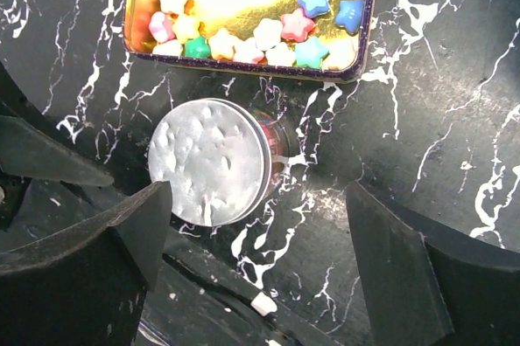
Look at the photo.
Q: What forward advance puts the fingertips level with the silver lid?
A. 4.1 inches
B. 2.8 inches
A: B.
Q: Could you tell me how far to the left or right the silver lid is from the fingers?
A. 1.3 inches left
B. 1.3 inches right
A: A.
